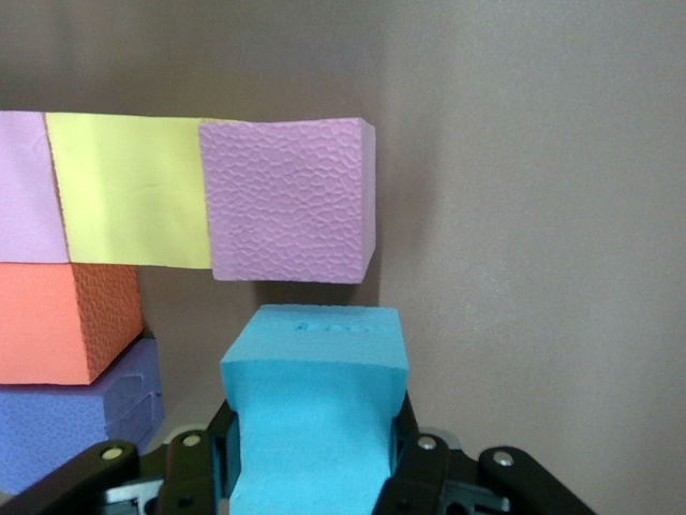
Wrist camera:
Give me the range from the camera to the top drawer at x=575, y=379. can't see any top drawer
